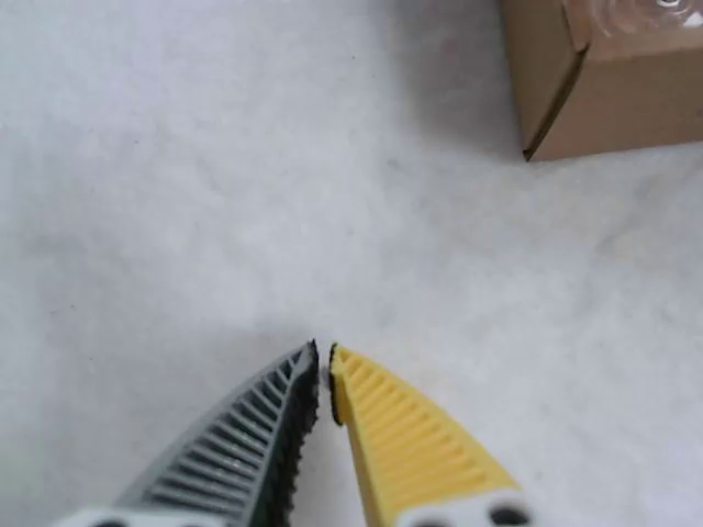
Estimate the camera's range to point <366, 101>. In cm, please. Roughly is fine.
Answer: 17 centimeters
Does point <146, 451> lie farther from the camera than point <532, 73>? Reply YES or NO.
Answer: YES
Is the distance from the camera to point <395, 239> greater than the distance to point <650, 45>? Reply YES or NO.
Answer: YES
Need depth of point <450, 356> from the camera. In cm, please. Roughly is fine.
Answer: 15 centimeters
